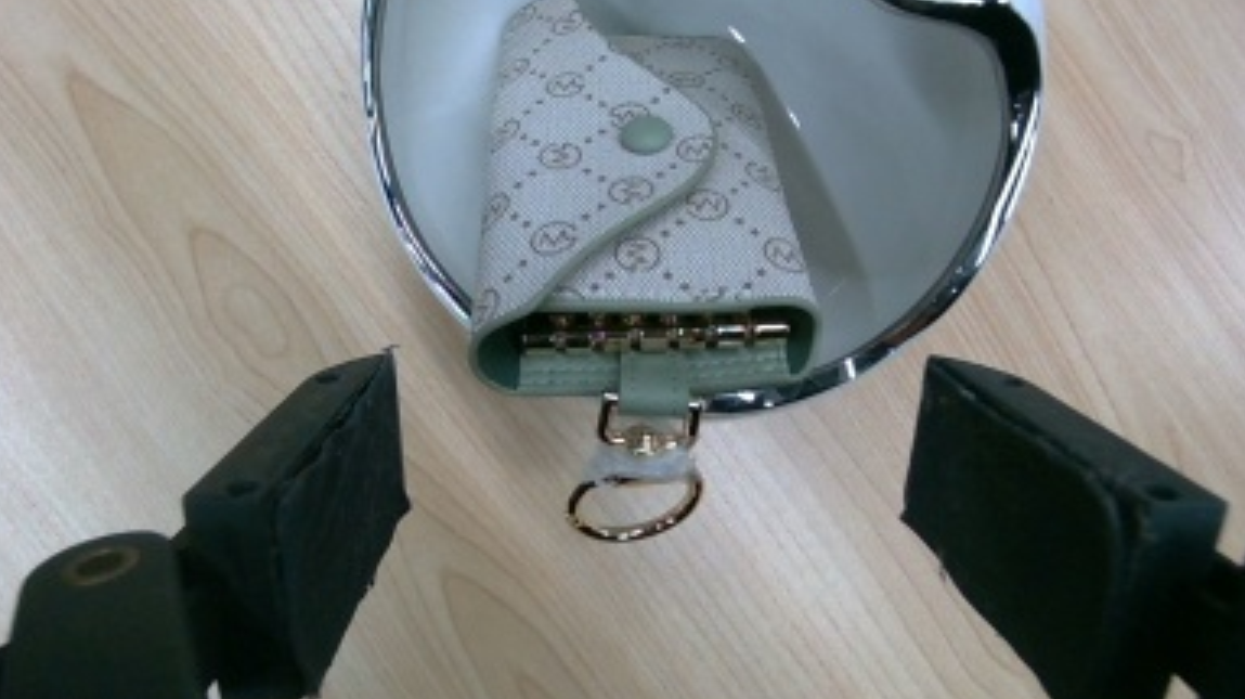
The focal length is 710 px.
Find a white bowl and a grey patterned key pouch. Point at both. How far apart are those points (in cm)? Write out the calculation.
White bowl: at (895, 43), depth ≈ 14.7 cm
Grey patterned key pouch: at (645, 307), depth ≈ 12.3 cm
Gap across the image ≈ 7.8 cm
Depth gap = 14.7 - 12.3 = 2.4 cm
Distance = sqrt(gap across the image^2 + depth gap^2) = sqrt(7.8^2 + 2.4^2) = 8.2 cm
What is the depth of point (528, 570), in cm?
21.5
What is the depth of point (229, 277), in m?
0.21
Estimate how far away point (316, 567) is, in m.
0.07
